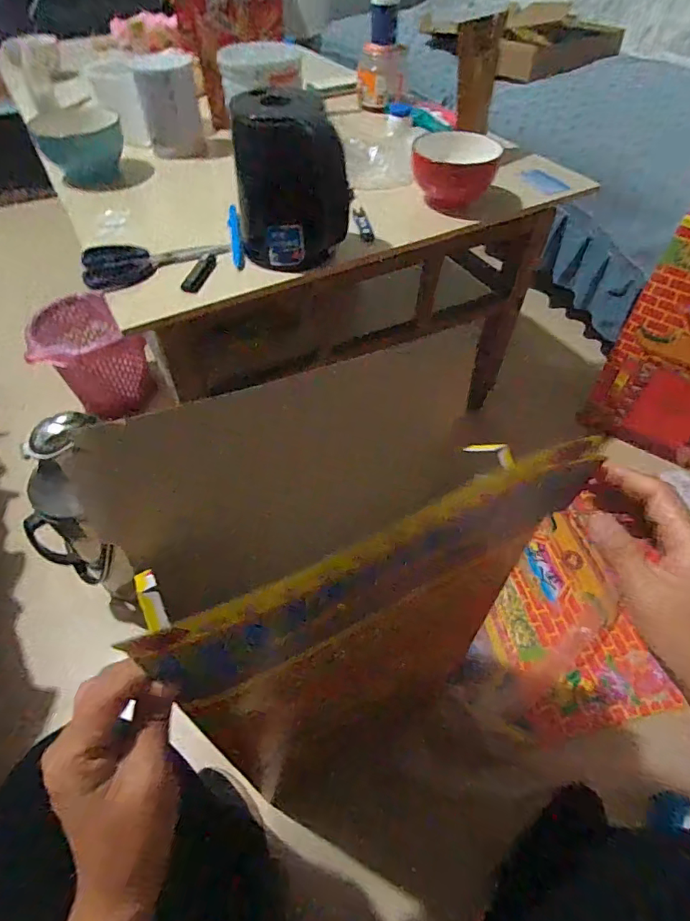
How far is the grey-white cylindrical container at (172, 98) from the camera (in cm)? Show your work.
Opposite edges: (160, 52), (179, 159)
Real size ≈ 19.5 cm
Size in pixels = √((179 - 160)² + (159 - 52)²) = 109 px
Focal length ≈ 480 px
Depth = focal length × real size / size in pixels = 480 × 19.5 / 109 = 85.9 cm
